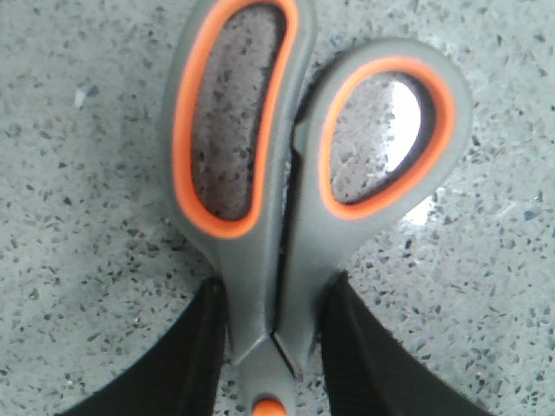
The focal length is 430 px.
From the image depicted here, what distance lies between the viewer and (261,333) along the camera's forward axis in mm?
118

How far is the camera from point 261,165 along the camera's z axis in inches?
4.46

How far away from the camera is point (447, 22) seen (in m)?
0.115

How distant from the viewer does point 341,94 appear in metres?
0.110

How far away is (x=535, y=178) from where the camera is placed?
12.0 centimetres

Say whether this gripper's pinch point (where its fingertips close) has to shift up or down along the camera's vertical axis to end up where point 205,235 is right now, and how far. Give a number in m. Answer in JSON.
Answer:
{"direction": "up", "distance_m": 0.021}

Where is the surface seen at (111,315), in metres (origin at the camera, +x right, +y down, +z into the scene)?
(-0.051, 0.038, 0.132)

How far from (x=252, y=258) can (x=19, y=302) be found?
0.252 ft

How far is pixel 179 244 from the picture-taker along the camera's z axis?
0.128m

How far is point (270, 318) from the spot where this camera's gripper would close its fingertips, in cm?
0.4

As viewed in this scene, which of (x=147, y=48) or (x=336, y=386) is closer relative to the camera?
(x=336, y=386)

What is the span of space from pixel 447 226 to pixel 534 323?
0.127 feet

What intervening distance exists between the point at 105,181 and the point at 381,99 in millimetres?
83

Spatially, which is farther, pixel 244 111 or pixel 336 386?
pixel 244 111

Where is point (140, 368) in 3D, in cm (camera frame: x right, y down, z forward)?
(-2.3, 3.0, 7.3)

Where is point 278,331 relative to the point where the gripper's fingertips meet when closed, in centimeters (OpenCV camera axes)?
(0.1, 0.6, 0.2)

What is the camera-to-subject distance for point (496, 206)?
0.398ft

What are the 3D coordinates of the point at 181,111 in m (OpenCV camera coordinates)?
(-0.026, -0.021, 0.115)

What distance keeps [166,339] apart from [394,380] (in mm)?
43

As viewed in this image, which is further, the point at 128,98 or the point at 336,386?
the point at 128,98

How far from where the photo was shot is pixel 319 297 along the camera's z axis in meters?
0.117

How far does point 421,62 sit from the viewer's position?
0.351ft

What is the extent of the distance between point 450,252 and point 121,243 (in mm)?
97

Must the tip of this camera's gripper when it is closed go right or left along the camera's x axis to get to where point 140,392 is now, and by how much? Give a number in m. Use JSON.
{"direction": "left", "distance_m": 0.021}

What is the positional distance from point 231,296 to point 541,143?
0.095 meters
